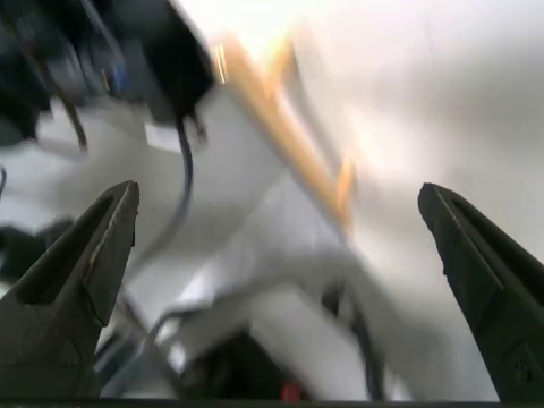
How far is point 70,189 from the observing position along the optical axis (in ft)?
2.152

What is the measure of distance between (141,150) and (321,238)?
0.437 m

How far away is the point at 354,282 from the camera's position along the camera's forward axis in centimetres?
78.7

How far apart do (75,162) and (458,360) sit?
29.29 inches

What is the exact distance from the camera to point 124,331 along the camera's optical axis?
0.433m

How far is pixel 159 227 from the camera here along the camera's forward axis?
818 millimetres

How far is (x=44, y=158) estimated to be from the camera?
601 mm

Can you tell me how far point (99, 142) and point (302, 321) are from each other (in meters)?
0.458

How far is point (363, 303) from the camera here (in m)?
0.769

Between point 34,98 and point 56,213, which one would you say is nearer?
point 34,98

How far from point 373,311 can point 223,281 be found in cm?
37.2

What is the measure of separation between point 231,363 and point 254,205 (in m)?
0.454

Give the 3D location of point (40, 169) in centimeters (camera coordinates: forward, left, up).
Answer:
(60.5, 38.9, 5.8)

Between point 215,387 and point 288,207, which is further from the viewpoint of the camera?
point 288,207

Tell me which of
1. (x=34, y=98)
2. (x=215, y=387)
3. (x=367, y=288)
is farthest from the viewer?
(x=367, y=288)

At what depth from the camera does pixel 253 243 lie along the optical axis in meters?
0.940

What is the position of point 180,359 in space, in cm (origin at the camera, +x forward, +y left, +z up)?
(60.9, 15.1, -25.8)

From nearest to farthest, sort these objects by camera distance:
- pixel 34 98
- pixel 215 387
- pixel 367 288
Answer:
pixel 34 98 → pixel 215 387 → pixel 367 288

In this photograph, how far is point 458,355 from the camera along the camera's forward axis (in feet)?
2.129

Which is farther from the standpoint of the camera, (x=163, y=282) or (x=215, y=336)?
(x=163, y=282)

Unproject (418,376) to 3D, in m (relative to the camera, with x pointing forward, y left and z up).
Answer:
(0.669, -0.259, -0.306)

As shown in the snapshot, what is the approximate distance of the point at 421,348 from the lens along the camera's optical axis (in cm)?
68.4

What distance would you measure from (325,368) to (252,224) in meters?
0.482
